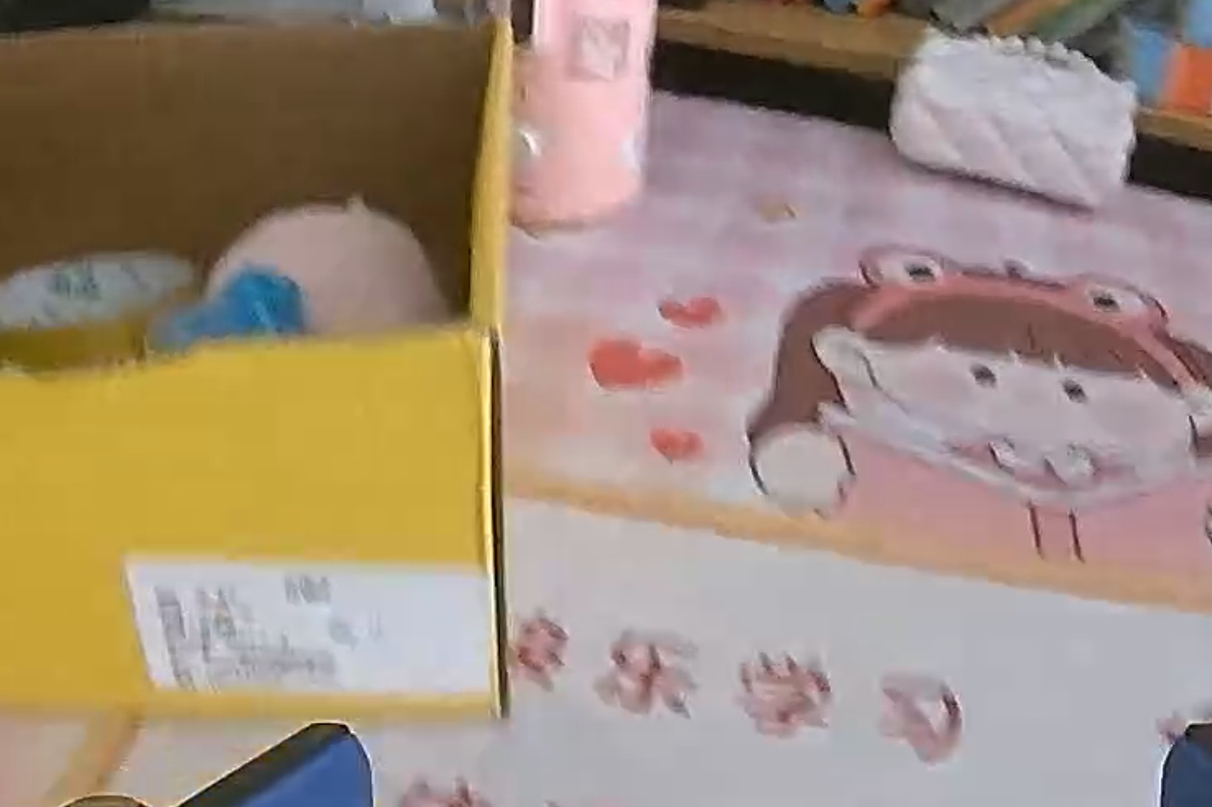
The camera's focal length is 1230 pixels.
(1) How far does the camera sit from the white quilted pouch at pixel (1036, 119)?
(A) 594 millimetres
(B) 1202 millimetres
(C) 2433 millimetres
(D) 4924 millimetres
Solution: (A)
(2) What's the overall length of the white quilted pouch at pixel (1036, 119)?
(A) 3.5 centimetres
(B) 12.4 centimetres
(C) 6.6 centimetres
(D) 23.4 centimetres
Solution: (B)
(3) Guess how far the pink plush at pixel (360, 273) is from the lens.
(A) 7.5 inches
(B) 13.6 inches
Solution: (B)
